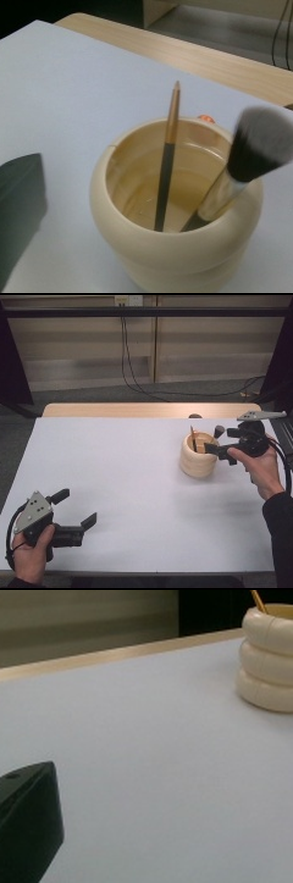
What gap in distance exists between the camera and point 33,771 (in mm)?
87

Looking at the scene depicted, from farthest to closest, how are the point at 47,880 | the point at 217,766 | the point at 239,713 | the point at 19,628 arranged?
the point at 19,628 > the point at 239,713 > the point at 217,766 > the point at 47,880

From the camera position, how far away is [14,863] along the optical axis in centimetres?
7.3

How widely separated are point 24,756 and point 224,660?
1.094 feet

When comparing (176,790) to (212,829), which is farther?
(176,790)

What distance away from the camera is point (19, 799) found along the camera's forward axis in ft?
0.25

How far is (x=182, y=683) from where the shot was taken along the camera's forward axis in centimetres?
44.9

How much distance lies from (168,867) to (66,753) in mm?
146

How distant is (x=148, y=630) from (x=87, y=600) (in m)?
0.36

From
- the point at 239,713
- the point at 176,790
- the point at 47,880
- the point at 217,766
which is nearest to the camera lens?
the point at 47,880

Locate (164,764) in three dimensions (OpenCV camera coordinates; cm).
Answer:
(1.6, 2.4, 30.2)

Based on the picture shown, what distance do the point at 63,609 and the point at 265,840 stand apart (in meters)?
1.54

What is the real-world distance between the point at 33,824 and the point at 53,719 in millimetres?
294

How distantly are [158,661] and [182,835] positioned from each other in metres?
0.33

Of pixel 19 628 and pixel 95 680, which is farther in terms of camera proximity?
pixel 19 628

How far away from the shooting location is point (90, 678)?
457 millimetres

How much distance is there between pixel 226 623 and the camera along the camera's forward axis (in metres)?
1.60

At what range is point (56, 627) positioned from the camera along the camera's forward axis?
1602 millimetres

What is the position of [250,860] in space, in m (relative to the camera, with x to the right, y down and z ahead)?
(0.064, 0.077, 0.213)

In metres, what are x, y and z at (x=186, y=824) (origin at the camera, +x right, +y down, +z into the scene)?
(0.027, 0.060, 0.241)

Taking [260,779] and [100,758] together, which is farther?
[100,758]

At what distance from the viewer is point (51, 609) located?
61.42 inches

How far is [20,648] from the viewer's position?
5.116 ft
